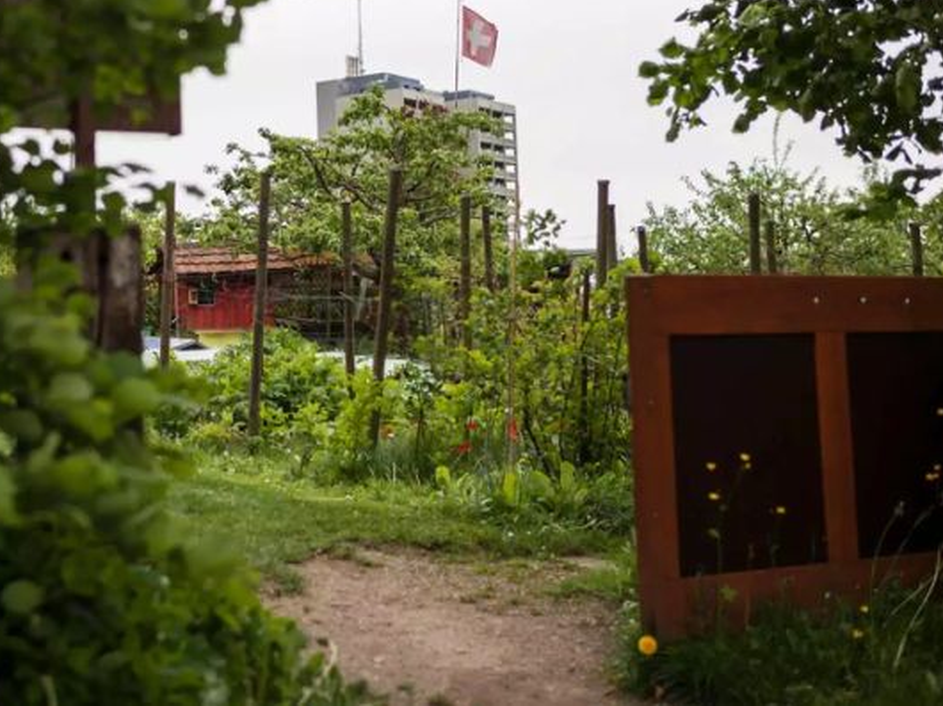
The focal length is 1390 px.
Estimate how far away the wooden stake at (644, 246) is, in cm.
862.1
